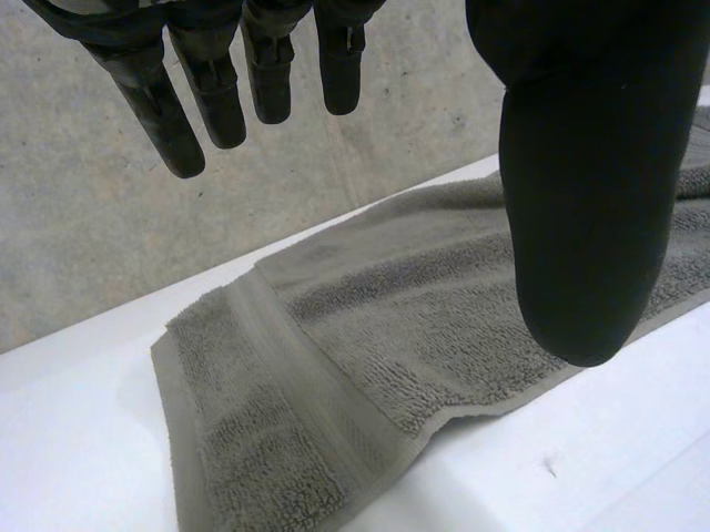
Camera-to-pixel (46, 376) range? Use centimeters.
=> 43.0
Camera-to-pixel (37, 233) range? Use centimeters.
=> 52.2
Camera-to-pixel (195, 188) range? Use centimeters.
=> 58.1
Camera-to-pixel (119, 246) range? Use centimeters.
=> 56.1
Camera-to-pixel (24, 368) range? Use centimeters.
=> 46.5
Camera-to-pixel (484, 145) range? Use centimeters.
=> 74.4
How far does pixel (166, 251) lie from the point of view of this shot? Use centimeters.
=> 58.4
